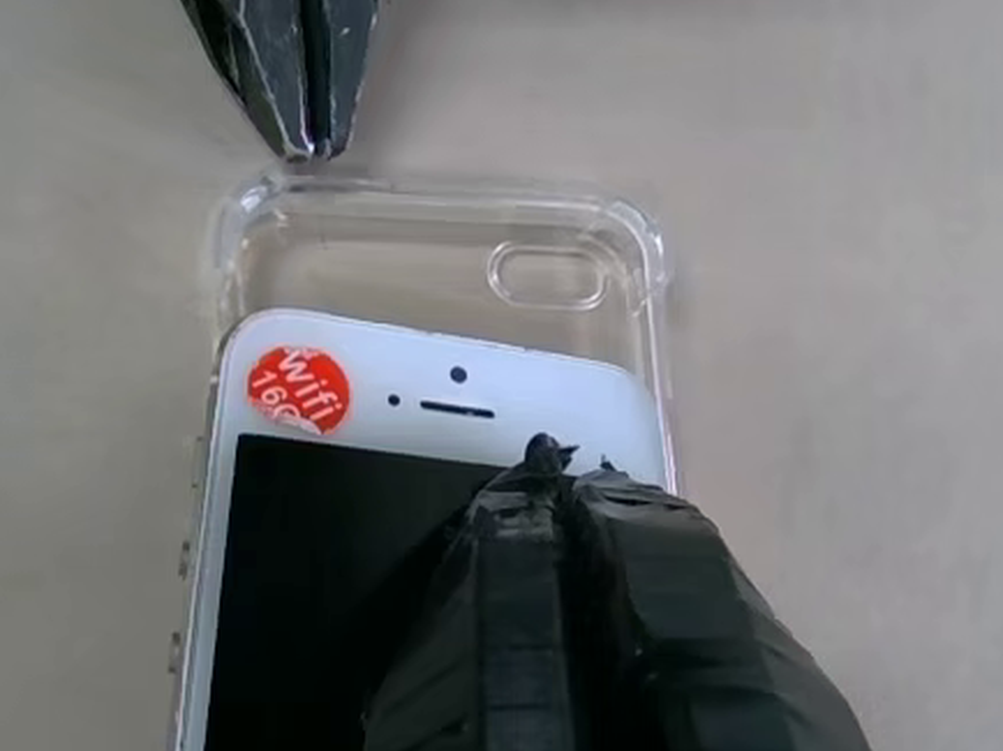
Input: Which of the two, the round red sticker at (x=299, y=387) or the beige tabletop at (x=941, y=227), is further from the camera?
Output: The beige tabletop.
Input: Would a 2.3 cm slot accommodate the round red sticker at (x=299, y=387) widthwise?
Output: Yep.
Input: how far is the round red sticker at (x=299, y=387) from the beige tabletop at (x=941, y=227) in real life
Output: 94 mm.
